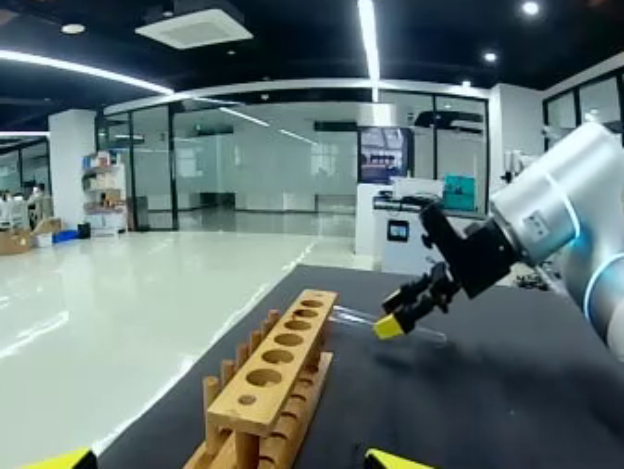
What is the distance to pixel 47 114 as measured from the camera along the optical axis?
5095mm

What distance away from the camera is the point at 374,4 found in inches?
125.77

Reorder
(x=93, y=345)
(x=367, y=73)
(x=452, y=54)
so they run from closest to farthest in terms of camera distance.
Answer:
(x=93, y=345) < (x=452, y=54) < (x=367, y=73)

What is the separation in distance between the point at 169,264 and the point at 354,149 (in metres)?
3.000

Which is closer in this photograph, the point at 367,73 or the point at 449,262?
the point at 449,262

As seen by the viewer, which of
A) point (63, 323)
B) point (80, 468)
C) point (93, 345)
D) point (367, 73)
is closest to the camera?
point (80, 468)

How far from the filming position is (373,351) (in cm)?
48.4

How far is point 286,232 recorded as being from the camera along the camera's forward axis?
5.347 meters

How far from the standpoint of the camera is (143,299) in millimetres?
3258

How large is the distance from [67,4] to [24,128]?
3.552m

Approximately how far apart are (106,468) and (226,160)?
18.745ft

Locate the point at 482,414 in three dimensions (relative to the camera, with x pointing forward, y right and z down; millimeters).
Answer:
(331, 177, 165)

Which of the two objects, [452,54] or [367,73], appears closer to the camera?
[452,54]

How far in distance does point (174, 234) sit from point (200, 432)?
18.505 ft

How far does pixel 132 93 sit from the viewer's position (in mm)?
5294

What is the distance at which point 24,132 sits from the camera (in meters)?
4.947

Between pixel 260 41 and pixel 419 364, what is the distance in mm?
4452

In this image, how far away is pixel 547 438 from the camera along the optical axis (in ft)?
0.933

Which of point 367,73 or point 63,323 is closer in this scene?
point 63,323

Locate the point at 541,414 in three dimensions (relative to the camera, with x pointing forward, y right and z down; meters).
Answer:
(0.326, 0.250, 0.168)

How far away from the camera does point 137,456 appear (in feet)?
0.808

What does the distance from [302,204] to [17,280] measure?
12.928 feet

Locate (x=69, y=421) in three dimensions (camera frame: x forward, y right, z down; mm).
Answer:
(1425, -1140, 856)
